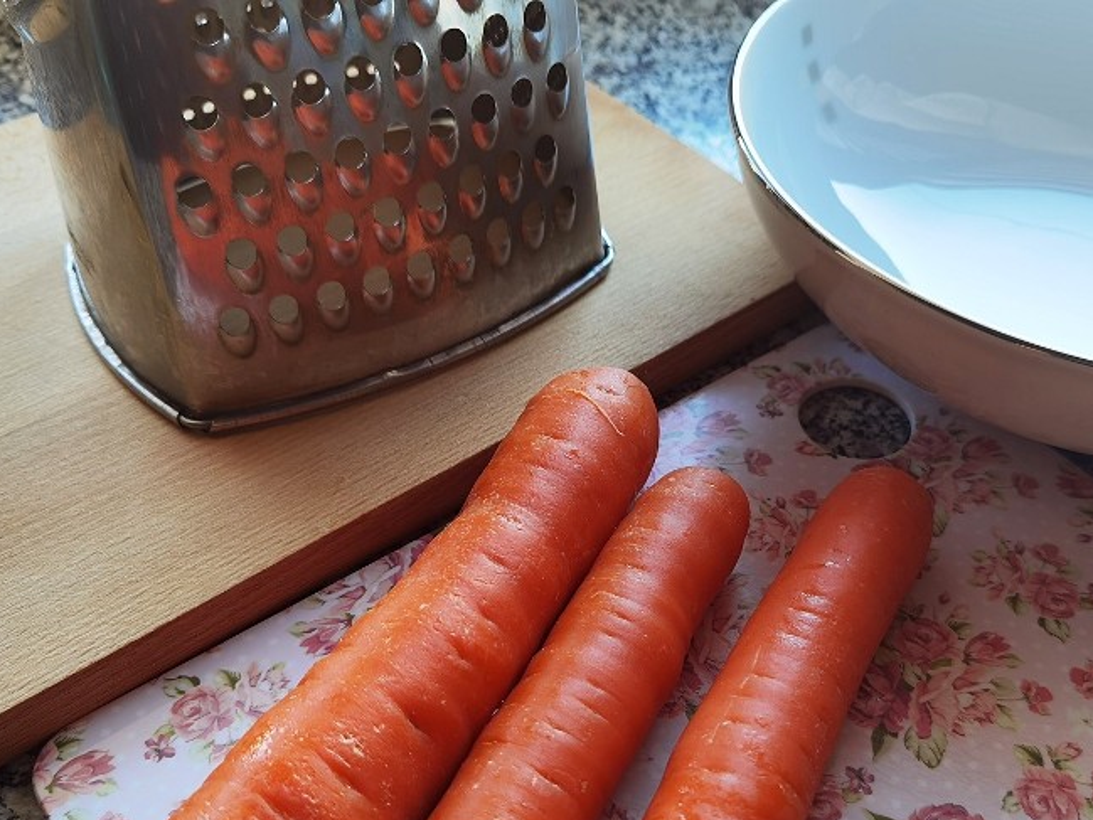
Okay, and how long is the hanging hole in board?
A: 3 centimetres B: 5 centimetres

A

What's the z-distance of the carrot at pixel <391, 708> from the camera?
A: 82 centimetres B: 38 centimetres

B

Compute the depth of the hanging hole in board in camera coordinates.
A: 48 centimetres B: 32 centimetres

A

